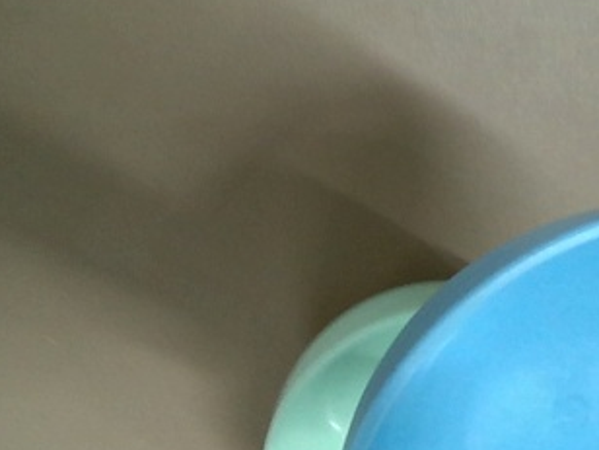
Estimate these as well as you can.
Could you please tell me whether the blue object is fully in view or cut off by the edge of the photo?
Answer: Cut off by the edge
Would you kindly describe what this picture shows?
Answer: Part of a rounded blue object overlaps a pale green, bowl-like object in the lower right corner, with soft shadows falling across a plain greyish-brown surface.
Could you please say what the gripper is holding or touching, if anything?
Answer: No gripper can be seen in the photo, so I can't tell whether it is holding or touching anything.
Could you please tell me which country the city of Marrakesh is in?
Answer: Morocco
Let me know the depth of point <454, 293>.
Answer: 5.2 inches
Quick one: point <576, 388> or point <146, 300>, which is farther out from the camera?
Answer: point <146, 300>
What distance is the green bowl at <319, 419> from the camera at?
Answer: 10.2 inches
